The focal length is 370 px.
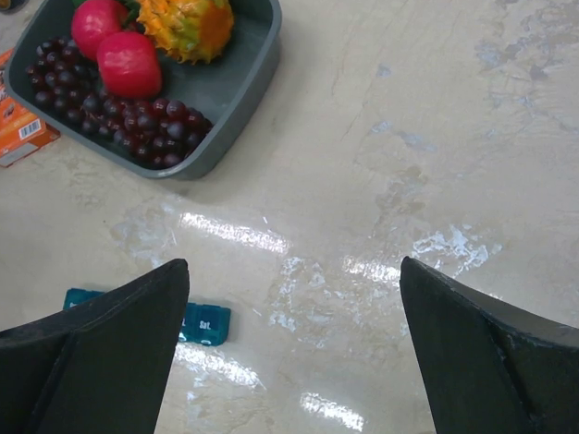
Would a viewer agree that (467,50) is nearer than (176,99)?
Yes

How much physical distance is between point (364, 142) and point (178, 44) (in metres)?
0.239

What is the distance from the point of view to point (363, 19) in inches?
17.11

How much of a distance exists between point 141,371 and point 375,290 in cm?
28.3

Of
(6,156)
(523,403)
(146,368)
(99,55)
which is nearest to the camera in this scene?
(523,403)

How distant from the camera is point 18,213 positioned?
50.3cm

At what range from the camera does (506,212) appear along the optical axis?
340mm

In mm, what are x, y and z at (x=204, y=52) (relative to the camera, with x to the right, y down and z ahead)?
(-99, -194, 429)

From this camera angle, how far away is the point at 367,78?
0.414 m

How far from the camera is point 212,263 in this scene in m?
0.408

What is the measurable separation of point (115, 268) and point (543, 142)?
19.15 inches

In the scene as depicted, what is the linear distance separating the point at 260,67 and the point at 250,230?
0.173 m

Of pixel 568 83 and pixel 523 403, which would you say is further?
pixel 568 83

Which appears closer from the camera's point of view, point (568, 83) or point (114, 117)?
point (568, 83)

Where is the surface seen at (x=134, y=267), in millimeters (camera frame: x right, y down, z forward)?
(-184, 60, 433)

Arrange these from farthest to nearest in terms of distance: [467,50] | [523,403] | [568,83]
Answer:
[467,50]
[568,83]
[523,403]

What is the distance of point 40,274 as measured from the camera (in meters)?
0.467

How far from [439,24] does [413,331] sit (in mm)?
399

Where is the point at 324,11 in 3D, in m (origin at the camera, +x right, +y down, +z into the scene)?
(0.043, -0.256, 0.452)

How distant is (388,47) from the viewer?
41.7 centimetres

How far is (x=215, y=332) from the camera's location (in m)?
0.362

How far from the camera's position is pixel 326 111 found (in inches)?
16.42

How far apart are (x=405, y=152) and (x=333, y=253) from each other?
0.428 ft
